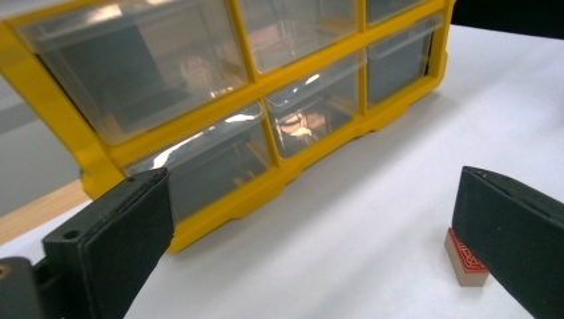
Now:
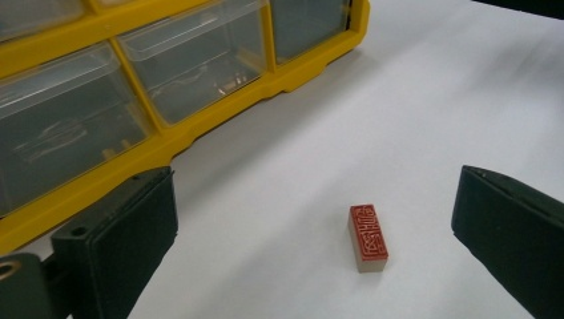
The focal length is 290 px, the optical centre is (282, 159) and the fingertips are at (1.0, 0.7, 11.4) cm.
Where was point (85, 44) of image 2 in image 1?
[246, 103]
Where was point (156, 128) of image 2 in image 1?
[276, 161]
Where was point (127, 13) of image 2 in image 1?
[273, 80]
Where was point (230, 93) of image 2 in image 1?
[330, 133]
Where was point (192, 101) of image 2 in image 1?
[301, 140]
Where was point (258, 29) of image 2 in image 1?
[355, 82]
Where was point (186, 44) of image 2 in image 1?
[304, 97]
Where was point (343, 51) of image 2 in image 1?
[423, 93]
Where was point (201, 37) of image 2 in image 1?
[317, 92]
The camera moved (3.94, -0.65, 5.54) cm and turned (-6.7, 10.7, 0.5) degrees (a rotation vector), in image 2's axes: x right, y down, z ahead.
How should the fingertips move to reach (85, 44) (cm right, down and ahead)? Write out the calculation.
Match in image 1: (246, 103)
Lens distortion: small
Without the rotation = (246, 103) rotated by (6.7, -10.7, -0.5) degrees = (186, 64)
Disparity in x = 186 - 85 = 101 px
Pixels from centre = 186 - 282 = -96 px
Depth = (focal length * move right - pixels from centre * move ahead) / disparity = (290 * 3.94 - (-96) * 5.54) / 101 = (1142.6 - (-531.84)) / 101 = 1674.44 / 101 = 16.6 cm
Right of the camera = (x - centre x) * depth / focal length = (85 - 282) * 16.6 / 290 = -11.3 cm
Down from the camera = (y - centre y) * depth / focal length = (44 - 159) * 16.6 / 290 = -6.6 cm
From the fingertips = (right, down, depth) - fingertips = (-11.3, -6.6, 16.6) - (1.0, 0.7, 11.4) = (-12.3, -7.3, 5.2) cm
Between the fingers? no
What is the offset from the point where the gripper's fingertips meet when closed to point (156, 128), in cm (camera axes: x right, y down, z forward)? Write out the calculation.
Match in image 1: (276, 161)
Lens distortion: small
Without the rotation = (276, 161) rotated by (6.7, -10.7, -0.5) degrees = (221, 127)
Disparity in x = 221 - 156 = 65 px
Pixels from centre = 221 - 282 = -61 px
Depth = (focal length * move right - pixels from centre * move ahead) / disparity = (290 * 3.94 - (-61) * 5.54) / 65 = (1142.6 - (-337.94)) / 65 = 1480.54 / 65 = 22.8 cm
Right of the camera = (x - centre x) * depth / focal length = (156 - 282) * 22.8 / 290 = -9.9 cm
Down from the camera = (y - centre y) * depth / focal length = (128 - 159) * 22.8 / 290 = -2.4 cm
From the fingertips = (right, down, depth) - fingertips = (-9.9, -2.4, 22.8) - (1.0, 0.7, 11.4) = (-10.9, -3.1, 11.4) cm
Between the fingers? no
